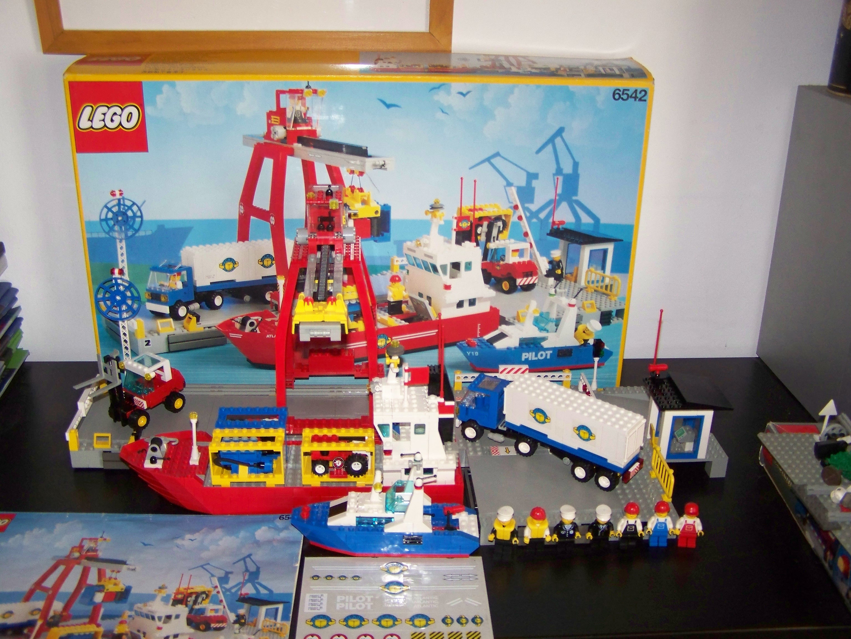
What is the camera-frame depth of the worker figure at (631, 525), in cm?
79.6
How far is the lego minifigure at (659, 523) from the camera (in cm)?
79.8
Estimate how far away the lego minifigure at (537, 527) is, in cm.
78.9
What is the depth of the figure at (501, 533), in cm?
78.5
